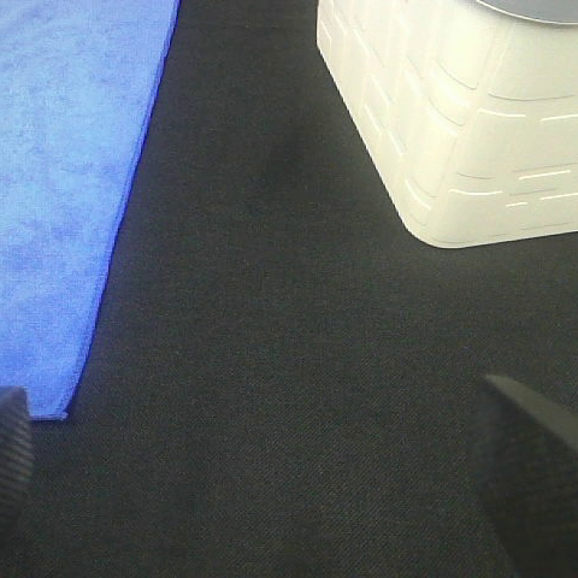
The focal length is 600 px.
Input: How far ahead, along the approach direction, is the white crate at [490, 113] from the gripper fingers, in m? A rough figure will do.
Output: Around 0.24 m forward.
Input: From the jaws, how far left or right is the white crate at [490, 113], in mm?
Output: 138 mm to the right, more or less.
